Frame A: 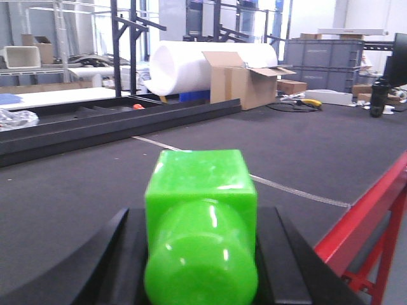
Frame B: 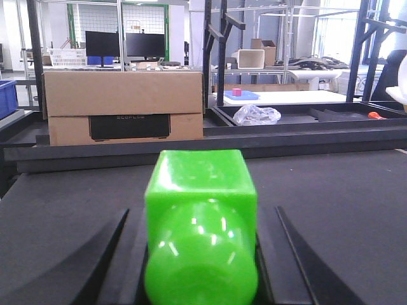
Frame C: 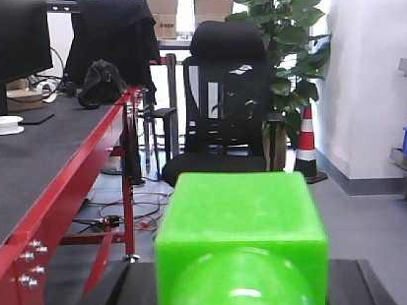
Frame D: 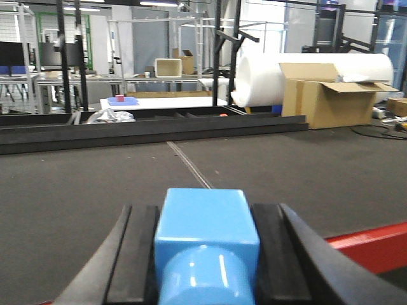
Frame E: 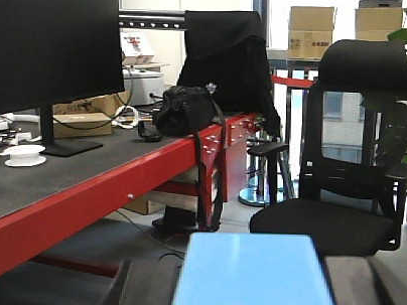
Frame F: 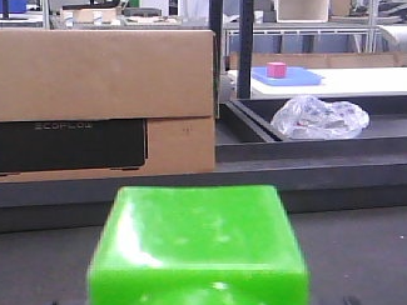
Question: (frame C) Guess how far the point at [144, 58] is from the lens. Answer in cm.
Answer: 237.4cm

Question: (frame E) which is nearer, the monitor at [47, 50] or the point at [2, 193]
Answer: the point at [2, 193]

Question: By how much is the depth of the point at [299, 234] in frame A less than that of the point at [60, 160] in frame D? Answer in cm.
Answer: 104.6cm

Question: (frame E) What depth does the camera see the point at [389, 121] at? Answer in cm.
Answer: 195.0cm

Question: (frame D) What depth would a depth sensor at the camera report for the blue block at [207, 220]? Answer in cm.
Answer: 9.2cm

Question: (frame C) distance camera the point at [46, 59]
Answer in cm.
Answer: 184.5cm

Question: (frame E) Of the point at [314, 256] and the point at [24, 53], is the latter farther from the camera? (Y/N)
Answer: Y

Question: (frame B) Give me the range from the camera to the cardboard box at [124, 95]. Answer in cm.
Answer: 92.3cm

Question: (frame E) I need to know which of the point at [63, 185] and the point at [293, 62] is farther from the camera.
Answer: the point at [293, 62]

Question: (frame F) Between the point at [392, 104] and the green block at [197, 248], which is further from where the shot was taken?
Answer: the point at [392, 104]

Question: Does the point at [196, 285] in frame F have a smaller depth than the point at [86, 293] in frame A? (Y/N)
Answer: N

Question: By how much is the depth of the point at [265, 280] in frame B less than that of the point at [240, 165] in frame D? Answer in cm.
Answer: 98.1cm

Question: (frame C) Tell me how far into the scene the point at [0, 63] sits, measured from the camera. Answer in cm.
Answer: 145.7cm

